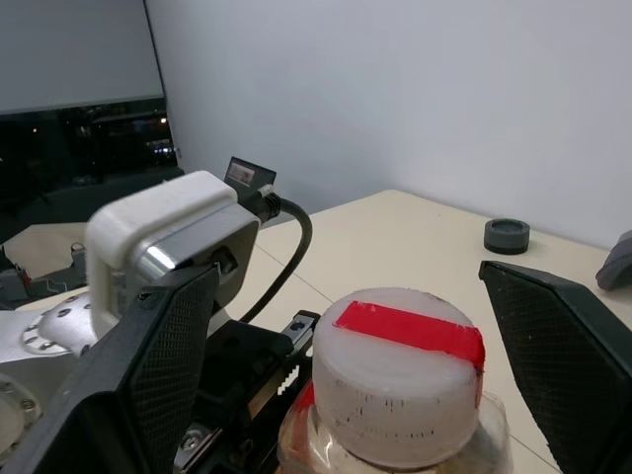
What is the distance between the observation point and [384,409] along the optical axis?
0.075 meters

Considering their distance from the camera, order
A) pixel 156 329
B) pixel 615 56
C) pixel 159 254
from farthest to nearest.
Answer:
pixel 615 56
pixel 159 254
pixel 156 329

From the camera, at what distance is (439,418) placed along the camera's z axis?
0.250ft

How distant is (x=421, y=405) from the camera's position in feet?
0.247

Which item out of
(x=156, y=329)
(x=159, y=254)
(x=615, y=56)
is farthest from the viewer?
(x=615, y=56)

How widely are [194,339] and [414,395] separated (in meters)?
0.046

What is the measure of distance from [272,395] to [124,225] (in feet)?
0.275

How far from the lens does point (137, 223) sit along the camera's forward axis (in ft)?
0.358

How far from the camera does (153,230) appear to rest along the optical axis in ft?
0.365

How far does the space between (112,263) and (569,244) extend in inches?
25.52

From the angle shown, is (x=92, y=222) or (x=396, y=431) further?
(x=92, y=222)

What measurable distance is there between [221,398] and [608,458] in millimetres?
107

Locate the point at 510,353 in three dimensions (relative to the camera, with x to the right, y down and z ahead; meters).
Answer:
(0.045, 0.027, 0.089)

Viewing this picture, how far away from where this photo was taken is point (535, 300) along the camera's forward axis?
7.9 centimetres

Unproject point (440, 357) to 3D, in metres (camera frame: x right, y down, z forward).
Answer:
(0.027, 0.026, 0.082)

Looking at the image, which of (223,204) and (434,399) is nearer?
(434,399)

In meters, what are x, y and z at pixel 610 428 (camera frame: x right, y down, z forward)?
(0.046, 0.030, 0.060)

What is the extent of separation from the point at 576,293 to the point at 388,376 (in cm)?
3.9

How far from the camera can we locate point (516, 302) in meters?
0.086

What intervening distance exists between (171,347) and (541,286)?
72 millimetres

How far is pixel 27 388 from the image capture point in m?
0.188

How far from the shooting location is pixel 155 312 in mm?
70

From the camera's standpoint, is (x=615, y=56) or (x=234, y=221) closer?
(x=234, y=221)
